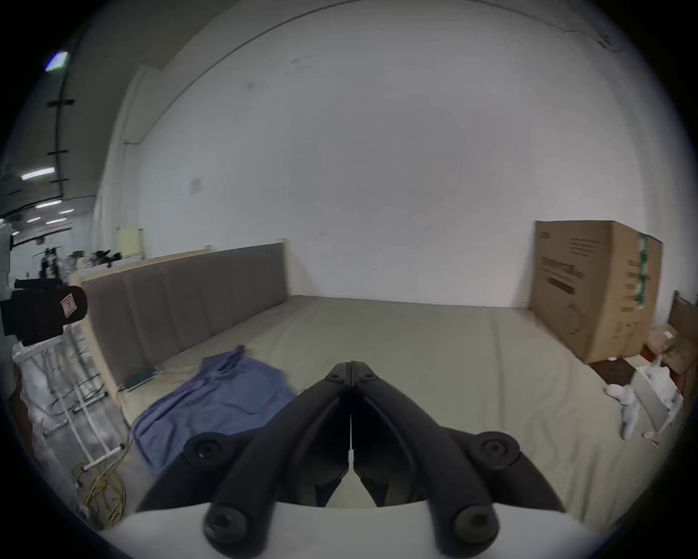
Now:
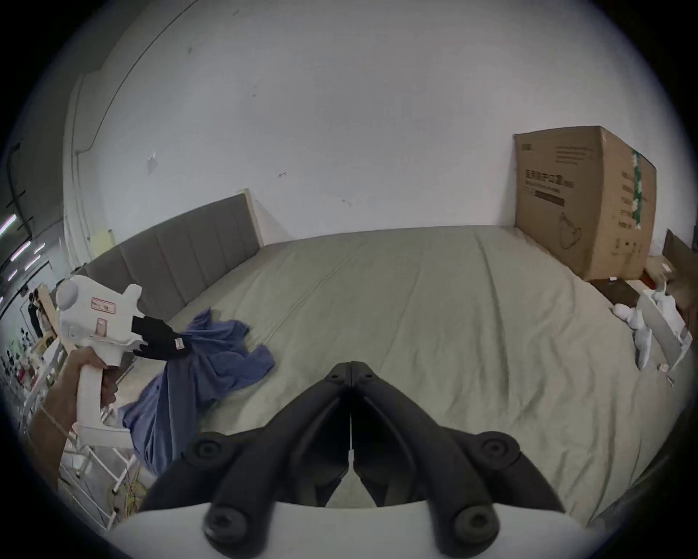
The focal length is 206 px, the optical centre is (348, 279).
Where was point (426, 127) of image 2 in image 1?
[459, 211]
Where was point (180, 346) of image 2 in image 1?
moved
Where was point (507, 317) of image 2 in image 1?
[508, 397]
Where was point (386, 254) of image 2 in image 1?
[409, 328]
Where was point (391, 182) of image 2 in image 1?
[421, 259]
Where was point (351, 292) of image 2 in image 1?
[377, 362]
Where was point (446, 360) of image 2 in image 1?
hidden
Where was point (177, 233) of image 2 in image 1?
[218, 267]
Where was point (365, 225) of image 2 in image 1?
[391, 295]
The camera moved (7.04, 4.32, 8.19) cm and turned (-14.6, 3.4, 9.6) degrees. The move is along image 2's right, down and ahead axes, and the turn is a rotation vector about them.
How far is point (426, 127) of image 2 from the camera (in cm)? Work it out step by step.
In image 1: (459, 211)
Lens distortion: too large to triangulate
Depth ≈ 75.5 cm
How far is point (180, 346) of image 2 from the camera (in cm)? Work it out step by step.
In image 1: it moved, so can't triangulate
Depth ≈ 25.9 cm
